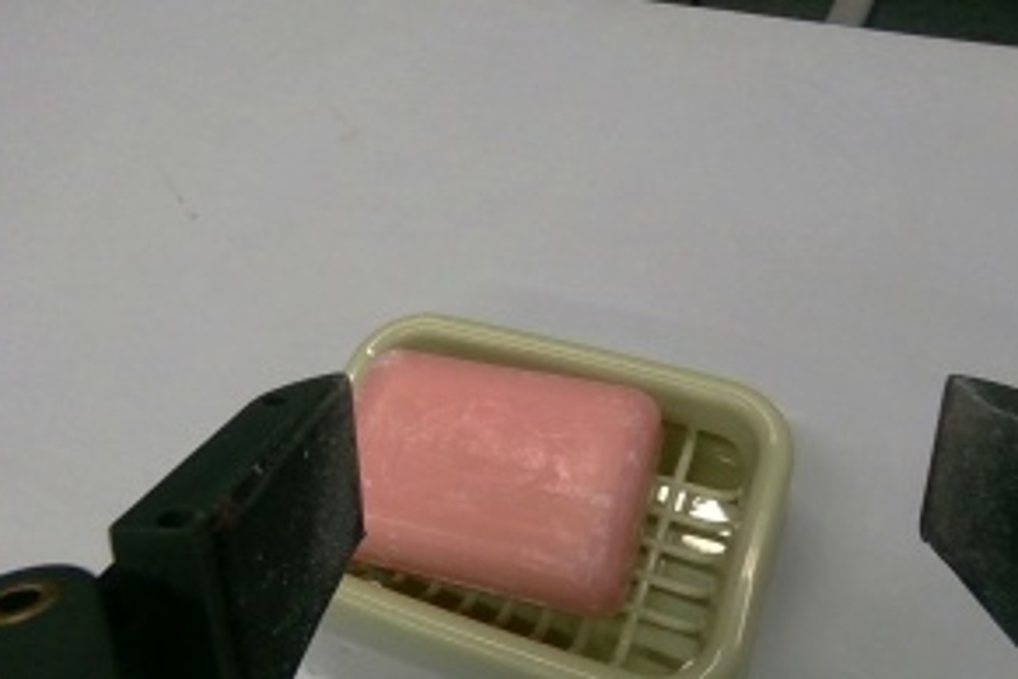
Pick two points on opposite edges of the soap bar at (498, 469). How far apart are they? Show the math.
Physical size: about 5.2 cm
Edge pixels: (475, 585), (518, 369)
Apparent size = sqrt((518 - 475)^2 + (585 - 369)^2) = 220 px
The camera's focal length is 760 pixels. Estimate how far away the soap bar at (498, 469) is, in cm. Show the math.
Distance from the camera = focal length * physical size / apparent size = 760 * 5.2 / 220 = 18.0 cm
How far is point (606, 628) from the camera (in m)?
0.180
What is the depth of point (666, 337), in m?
0.245
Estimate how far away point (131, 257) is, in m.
0.297
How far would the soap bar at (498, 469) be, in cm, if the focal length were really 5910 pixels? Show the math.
Distance from the camera = focal length * physical size / apparent size = 5910 * 5.2 / 220 = 139.7 cm
